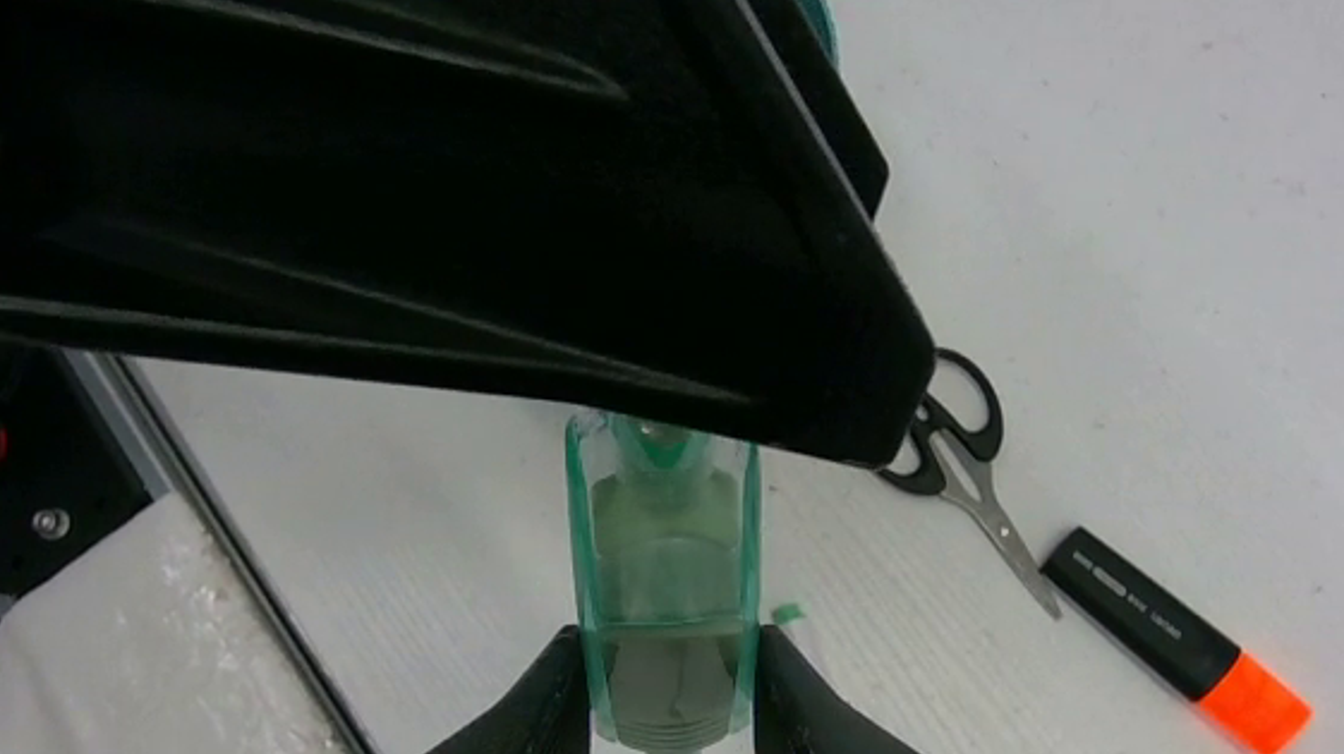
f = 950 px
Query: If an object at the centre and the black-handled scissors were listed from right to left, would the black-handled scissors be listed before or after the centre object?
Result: Before.
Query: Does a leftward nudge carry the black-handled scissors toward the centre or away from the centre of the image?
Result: Toward the centre.
